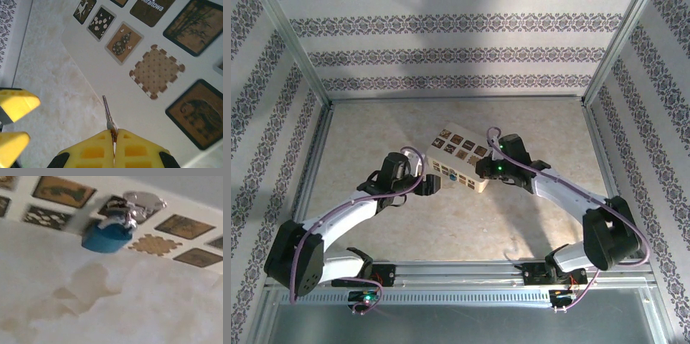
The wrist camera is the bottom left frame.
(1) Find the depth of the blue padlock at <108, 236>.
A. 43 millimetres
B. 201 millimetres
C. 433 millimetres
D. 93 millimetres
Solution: B.
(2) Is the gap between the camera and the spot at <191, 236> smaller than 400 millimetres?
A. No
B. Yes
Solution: B.
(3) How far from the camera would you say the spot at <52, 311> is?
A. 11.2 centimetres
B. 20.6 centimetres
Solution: B.
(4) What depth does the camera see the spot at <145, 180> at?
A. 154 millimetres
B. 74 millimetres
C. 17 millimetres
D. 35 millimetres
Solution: A.
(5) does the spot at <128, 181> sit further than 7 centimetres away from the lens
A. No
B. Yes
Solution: B.
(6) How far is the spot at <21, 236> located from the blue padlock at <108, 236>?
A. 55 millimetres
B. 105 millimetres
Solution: A.
